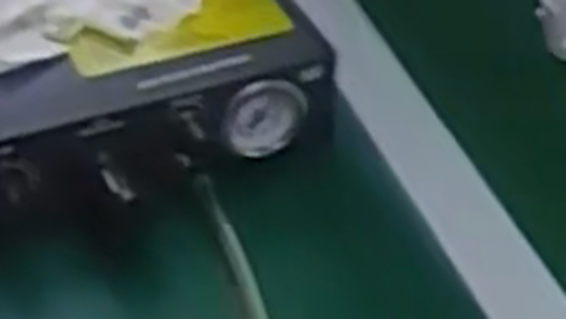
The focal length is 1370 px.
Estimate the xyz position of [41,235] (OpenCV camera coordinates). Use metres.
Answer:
(-0.109, 0.034, 0.632)

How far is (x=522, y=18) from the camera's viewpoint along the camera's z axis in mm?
841

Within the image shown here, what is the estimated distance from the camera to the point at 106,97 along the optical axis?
2.104ft

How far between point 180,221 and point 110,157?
0.153 ft

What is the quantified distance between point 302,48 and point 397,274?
0.121 m

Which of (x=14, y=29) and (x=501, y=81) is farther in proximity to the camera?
(x=501, y=81)

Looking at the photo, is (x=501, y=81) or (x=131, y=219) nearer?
(x=131, y=219)

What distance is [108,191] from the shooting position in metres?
0.626

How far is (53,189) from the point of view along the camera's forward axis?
0.630 m

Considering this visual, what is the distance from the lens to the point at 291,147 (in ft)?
2.268

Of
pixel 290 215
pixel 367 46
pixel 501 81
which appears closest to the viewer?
pixel 290 215

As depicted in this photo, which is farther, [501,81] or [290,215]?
[501,81]

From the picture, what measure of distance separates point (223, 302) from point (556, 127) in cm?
32.6

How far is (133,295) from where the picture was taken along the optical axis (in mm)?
630

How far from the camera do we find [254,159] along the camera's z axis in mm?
692

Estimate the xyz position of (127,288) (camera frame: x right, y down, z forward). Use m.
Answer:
(-0.070, 0.058, 0.630)

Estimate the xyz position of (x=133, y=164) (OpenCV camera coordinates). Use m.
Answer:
(-0.068, 0.002, 0.636)

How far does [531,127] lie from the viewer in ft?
2.886

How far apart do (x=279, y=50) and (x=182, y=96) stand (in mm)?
56

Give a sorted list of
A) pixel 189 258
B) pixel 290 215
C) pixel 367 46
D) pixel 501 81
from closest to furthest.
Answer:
pixel 189 258 < pixel 290 215 < pixel 367 46 < pixel 501 81

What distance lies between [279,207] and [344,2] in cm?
18.0

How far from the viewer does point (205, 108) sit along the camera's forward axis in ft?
2.163

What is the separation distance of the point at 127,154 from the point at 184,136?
0.091ft
